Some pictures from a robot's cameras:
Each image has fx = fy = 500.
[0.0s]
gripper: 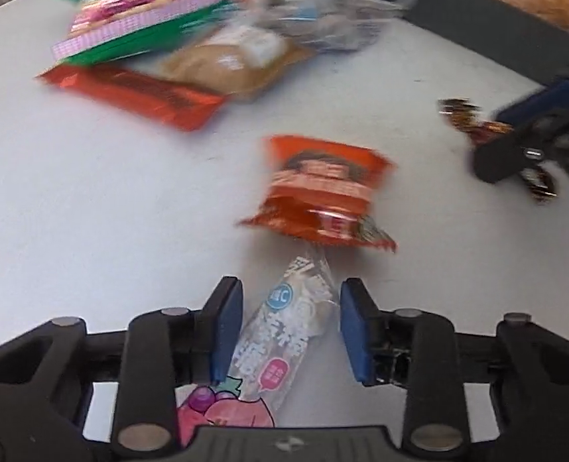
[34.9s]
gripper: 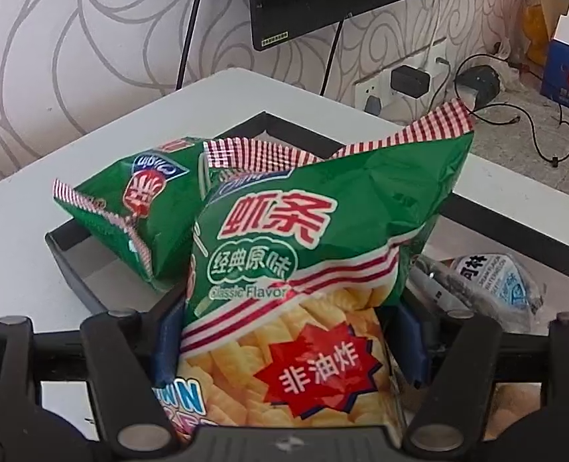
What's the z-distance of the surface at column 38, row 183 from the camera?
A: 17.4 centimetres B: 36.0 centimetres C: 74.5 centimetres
B
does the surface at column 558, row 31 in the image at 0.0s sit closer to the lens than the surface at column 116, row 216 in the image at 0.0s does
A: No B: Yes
A
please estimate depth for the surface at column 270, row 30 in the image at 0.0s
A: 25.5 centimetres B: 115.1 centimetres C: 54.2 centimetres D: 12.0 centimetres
A
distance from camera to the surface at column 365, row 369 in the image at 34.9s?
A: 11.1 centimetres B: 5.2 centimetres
A
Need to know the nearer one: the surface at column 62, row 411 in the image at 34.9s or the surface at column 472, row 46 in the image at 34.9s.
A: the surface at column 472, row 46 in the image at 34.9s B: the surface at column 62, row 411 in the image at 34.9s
B
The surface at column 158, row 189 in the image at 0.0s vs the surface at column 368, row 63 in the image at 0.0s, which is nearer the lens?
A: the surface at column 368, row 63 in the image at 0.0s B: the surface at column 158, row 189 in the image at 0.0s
B
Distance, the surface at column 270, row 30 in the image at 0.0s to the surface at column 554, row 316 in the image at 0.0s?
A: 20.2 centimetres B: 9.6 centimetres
A
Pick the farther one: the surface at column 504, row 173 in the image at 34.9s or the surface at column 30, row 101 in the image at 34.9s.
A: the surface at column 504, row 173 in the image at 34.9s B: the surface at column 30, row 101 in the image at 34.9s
B
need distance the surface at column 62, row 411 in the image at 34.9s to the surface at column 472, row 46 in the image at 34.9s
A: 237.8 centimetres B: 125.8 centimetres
B
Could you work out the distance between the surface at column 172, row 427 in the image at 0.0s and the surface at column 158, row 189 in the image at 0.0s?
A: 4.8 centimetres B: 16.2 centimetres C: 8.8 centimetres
B
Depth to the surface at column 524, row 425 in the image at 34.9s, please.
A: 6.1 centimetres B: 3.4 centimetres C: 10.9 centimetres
A
